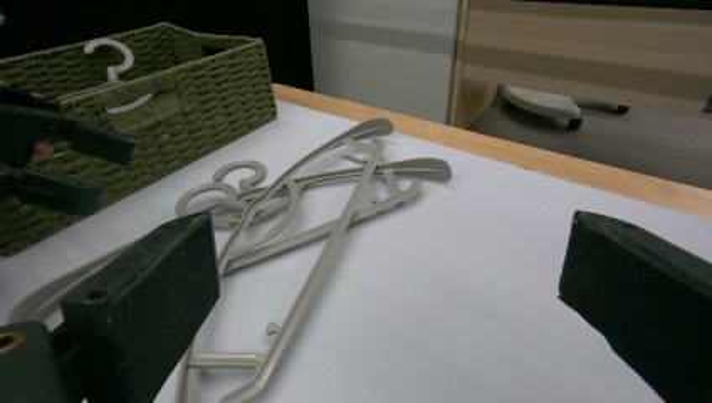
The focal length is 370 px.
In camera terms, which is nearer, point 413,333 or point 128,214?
point 413,333

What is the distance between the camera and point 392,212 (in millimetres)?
381

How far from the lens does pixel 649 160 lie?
145.5 cm

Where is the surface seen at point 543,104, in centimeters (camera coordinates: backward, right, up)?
(-169.5, 87.6, 44.8)

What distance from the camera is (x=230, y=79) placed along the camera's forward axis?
0.493m

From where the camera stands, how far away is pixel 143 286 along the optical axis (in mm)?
62

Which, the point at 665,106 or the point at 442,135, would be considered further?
the point at 665,106

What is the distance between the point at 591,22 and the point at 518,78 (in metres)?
0.276

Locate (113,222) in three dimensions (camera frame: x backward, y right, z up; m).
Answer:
(-0.392, -0.262, -0.023)

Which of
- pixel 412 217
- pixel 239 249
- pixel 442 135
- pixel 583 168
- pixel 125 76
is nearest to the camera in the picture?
pixel 239 249

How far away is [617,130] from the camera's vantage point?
1648 mm

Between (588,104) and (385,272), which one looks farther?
(588,104)

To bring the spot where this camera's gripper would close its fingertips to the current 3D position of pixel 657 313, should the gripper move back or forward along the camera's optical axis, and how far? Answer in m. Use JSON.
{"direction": "back", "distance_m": 0.044}

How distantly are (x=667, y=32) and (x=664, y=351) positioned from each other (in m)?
1.425

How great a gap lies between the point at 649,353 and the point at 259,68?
0.540 m

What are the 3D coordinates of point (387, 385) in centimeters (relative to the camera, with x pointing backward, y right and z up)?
(-23.9, 2.1, -12.1)

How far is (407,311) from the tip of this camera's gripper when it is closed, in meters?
0.191

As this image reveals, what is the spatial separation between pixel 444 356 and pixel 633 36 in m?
1.328

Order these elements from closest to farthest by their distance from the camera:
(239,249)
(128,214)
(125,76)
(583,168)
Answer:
(239,249) → (128,214) → (583,168) → (125,76)

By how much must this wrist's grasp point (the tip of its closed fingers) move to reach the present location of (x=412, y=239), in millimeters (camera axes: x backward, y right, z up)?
(-235, 45, -30)

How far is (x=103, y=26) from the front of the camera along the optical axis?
1.105 meters

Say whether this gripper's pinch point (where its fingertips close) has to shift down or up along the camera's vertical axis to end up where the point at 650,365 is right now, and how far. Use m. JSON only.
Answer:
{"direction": "down", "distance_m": 0.026}

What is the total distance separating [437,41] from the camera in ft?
4.684

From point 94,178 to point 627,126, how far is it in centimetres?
202.3

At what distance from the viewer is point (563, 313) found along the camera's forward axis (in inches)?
10.78

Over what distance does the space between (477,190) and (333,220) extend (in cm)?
16.4

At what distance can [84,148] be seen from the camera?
277mm
